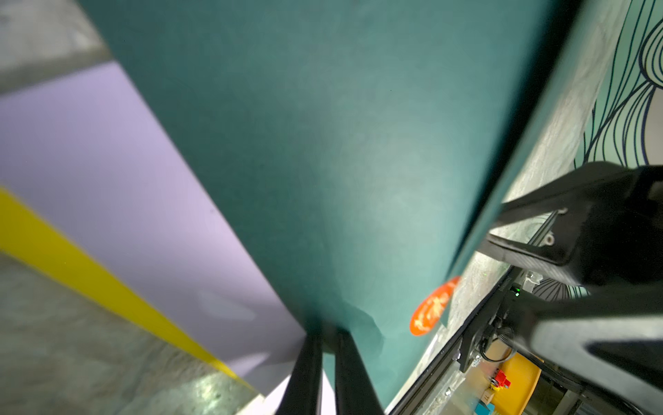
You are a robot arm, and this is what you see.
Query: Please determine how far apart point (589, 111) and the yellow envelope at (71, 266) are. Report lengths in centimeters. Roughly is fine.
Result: 54 cm
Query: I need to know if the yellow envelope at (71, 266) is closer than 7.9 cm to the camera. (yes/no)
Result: yes
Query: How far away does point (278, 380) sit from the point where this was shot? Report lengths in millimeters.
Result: 93 mm
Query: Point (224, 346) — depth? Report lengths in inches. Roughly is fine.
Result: 3 in
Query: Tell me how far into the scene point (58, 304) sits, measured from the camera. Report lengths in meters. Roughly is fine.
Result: 0.05 m
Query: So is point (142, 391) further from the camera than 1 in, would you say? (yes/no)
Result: yes
